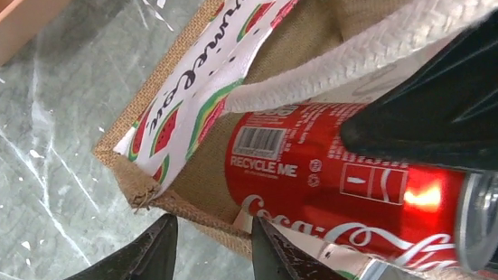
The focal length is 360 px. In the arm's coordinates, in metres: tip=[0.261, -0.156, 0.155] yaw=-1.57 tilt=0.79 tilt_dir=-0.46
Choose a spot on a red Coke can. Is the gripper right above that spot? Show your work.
Red Coke can: at (418, 217)
Going straight down, the gripper lands at: (146, 171)
Offset right in the picture ≈ 0.045 m
Offset up in the picture ≈ 0.013 m (as if seen from straight overhead; perspective puts the point's pixel below the landing spot)
Picture right, in the arm's axes = (cos(yaw), sin(yaw)) = (cos(-1.57), sin(-1.57)) = (0.001, -1.000)
Picture up, in the arm's axes = (-sin(yaw), cos(yaw)) = (1.000, 0.001)
Move = offset right × picture right + offset up × picture up = 0.045 × (0.001, -1.000) + 0.013 × (1.000, 0.001) = (0.013, -0.045) m
Target = tip + move = (0.261, -0.156) + (0.013, -0.045) = (0.274, -0.201) m
Distance to move = √(0.013² + (-0.045)²) = 0.047 m
Lined up (within 0.02 m)? 0.047 ≥ 0.02, so no
